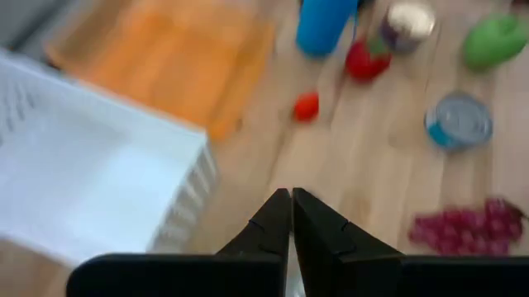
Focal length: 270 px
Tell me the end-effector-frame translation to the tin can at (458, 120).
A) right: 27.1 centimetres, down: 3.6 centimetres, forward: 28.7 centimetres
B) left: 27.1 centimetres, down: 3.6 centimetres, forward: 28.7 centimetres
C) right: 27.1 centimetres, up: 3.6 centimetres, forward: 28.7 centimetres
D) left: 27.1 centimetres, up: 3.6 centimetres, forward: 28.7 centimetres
A
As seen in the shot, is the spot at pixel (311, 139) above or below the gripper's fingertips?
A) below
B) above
B
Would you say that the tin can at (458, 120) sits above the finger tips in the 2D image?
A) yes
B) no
A
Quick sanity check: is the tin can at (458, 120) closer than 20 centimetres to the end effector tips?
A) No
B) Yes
A
